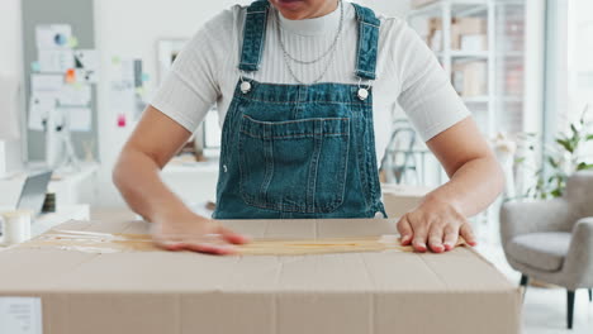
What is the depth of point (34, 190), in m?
2.62
